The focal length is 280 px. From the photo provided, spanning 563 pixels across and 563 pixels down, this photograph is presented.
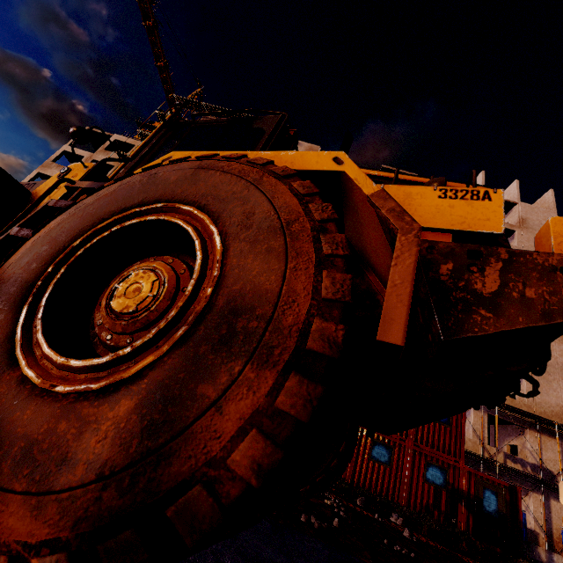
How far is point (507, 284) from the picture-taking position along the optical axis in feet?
4.41

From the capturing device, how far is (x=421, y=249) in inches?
61.4

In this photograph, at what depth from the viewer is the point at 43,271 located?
4.44 ft

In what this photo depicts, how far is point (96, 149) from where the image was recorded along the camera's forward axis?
3719 centimetres

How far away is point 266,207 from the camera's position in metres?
1.21

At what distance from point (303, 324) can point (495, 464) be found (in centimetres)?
2511

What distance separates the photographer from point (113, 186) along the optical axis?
1.64 meters

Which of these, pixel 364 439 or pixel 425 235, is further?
pixel 364 439

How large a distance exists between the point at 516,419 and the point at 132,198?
29141 mm

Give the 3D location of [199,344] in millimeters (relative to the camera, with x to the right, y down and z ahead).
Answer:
(-268, 205, 917)

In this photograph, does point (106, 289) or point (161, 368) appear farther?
point (106, 289)

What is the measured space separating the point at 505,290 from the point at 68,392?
184 centimetres

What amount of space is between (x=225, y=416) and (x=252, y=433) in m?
0.09

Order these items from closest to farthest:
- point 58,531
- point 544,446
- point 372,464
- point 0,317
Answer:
1. point 58,531
2. point 0,317
3. point 372,464
4. point 544,446

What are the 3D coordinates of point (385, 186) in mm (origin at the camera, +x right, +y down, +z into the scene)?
(824, -747, 2225)

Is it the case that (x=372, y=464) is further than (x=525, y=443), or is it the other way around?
(x=525, y=443)

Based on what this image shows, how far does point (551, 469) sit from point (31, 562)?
30007 millimetres

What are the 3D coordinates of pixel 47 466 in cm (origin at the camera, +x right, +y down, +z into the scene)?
(-67, 53, 80)

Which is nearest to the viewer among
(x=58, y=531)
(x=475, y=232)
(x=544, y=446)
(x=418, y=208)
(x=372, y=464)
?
(x=58, y=531)

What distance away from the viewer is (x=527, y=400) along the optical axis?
21891 mm

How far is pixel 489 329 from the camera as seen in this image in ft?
4.11

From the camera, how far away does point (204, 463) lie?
0.73 metres

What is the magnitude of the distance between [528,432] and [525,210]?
78.2 ft
